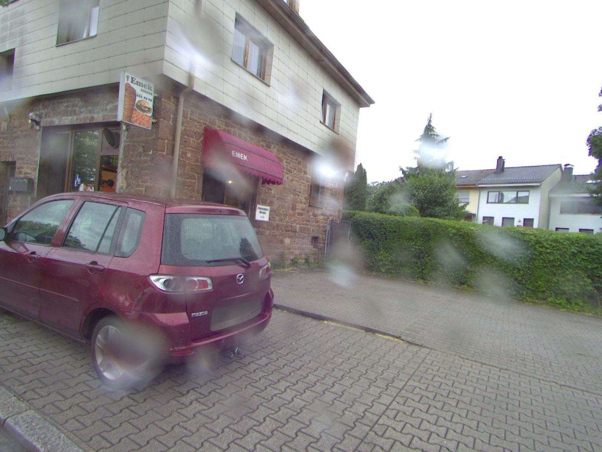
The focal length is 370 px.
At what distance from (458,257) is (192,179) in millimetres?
8355

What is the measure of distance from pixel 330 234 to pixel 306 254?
1.63 metres

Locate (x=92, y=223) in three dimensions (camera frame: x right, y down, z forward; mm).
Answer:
(-2005, -22, 3619)

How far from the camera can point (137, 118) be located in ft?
23.7

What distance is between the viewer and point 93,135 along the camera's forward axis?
9.15 m

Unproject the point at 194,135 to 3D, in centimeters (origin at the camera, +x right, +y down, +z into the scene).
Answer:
(-235, -192, 833)

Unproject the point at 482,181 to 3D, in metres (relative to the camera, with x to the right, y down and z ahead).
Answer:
(19.76, -4.66, 40.19)

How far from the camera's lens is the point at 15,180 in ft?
32.8

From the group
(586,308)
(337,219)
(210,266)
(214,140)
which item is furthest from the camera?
(337,219)

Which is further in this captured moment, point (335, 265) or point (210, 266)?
point (335, 265)

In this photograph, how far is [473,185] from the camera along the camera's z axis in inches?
1579

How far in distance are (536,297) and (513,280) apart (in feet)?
2.37

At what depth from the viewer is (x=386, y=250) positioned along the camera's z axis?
12795 mm

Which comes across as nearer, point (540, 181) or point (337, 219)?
point (337, 219)

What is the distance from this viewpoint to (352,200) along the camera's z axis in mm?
39946

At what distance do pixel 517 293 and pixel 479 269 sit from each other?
1227mm

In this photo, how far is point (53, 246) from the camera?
3484mm

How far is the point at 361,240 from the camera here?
1328 centimetres

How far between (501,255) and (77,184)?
38.9ft

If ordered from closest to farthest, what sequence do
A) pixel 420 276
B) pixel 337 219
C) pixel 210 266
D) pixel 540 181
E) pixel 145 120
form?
pixel 210 266 → pixel 145 120 → pixel 420 276 → pixel 337 219 → pixel 540 181

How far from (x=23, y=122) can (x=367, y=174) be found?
32938 millimetres

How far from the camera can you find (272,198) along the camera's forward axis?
11.2m

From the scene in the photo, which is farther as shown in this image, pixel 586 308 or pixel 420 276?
pixel 420 276
